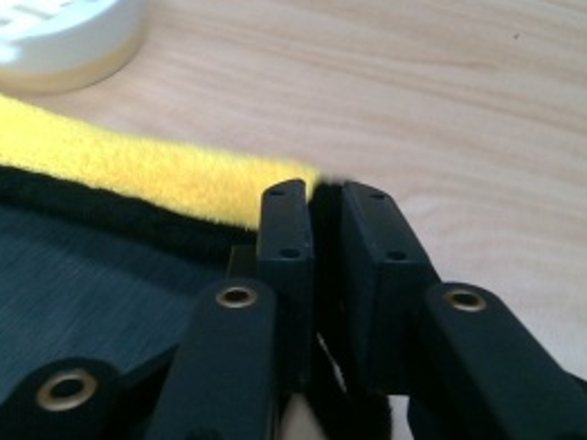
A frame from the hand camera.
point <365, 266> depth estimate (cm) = 8.2
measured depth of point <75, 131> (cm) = 14.4
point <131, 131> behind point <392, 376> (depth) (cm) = 8.5
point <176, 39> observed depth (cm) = 19.0
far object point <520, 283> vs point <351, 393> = point <520, 283>
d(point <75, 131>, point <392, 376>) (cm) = 11.5
